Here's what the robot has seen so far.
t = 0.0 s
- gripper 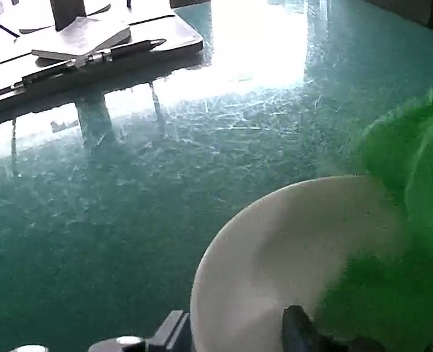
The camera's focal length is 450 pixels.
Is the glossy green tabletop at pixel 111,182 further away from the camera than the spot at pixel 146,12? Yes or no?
no
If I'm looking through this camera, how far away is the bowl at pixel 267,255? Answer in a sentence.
Measured from the camera, the bowl at pixel 267,255 is 0.151 m away.
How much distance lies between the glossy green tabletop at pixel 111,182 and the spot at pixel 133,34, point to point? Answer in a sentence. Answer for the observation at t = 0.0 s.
The distance separating the glossy green tabletop at pixel 111,182 and the spot at pixel 133,34 is roughly 0.232 m.
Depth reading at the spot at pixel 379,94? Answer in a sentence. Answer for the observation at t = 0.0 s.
The camera depth at the spot at pixel 379,94 is 0.328 m.
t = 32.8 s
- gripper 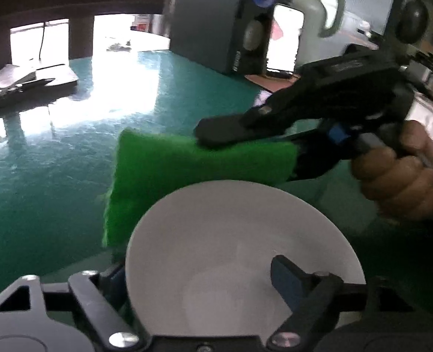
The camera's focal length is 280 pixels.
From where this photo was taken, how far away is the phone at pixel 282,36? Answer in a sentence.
From the look of it, the phone at pixel 282,36 is 0.487 m from the camera.
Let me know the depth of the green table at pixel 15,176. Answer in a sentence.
Measured from the camera, the green table at pixel 15,176 is 0.195 m away.
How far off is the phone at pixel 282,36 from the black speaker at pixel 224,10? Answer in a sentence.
The estimated distance from the phone at pixel 282,36 to the black speaker at pixel 224,10 is 0.126 m.
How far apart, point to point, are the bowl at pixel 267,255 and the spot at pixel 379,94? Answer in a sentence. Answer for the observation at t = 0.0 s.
The distance of the bowl at pixel 267,255 from the spot at pixel 379,94 is about 0.227 m.
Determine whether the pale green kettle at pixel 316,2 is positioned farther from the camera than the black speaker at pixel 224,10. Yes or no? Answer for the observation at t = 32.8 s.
yes
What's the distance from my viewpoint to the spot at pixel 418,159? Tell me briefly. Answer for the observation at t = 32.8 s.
The spot at pixel 418,159 sits 0.169 m from the camera.
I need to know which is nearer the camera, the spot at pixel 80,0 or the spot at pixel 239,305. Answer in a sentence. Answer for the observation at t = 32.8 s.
Of the spot at pixel 80,0 and the spot at pixel 239,305, the one in front from the camera's view is the spot at pixel 239,305.
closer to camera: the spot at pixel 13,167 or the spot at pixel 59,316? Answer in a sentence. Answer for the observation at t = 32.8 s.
For the spot at pixel 13,167 versus the spot at pixel 59,316, closer to the camera is the spot at pixel 59,316.
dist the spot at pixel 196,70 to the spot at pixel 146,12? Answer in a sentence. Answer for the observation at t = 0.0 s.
The vector from the spot at pixel 196,70 to the spot at pixel 146,12 has a length of 0.164 m.
